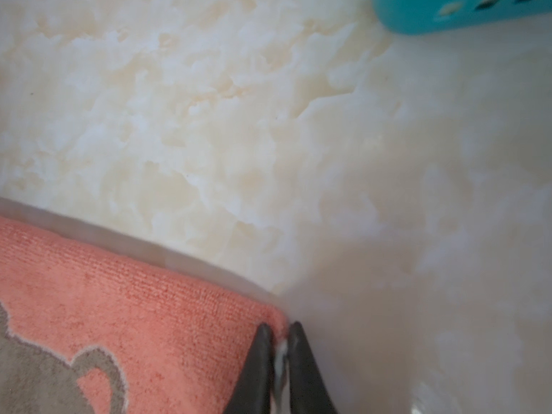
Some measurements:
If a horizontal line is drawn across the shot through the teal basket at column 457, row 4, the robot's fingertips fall below it.
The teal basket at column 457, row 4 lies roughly 12.8 centimeters from the fingertips.
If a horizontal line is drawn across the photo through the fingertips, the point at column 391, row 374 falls below it.
